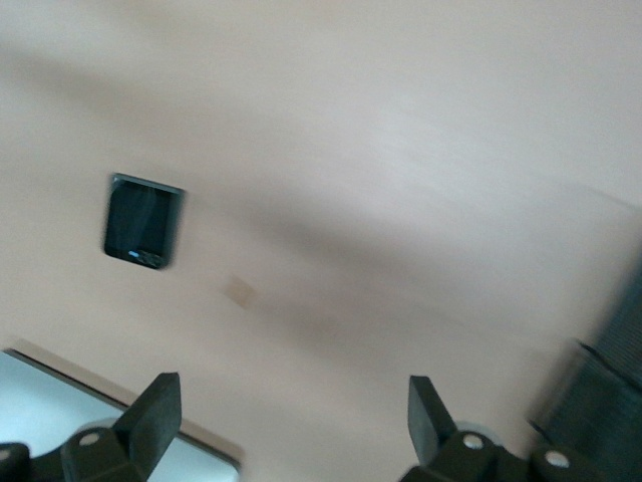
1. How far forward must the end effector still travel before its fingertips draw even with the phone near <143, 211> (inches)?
Roughly 9.0 in
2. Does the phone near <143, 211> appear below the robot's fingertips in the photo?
No
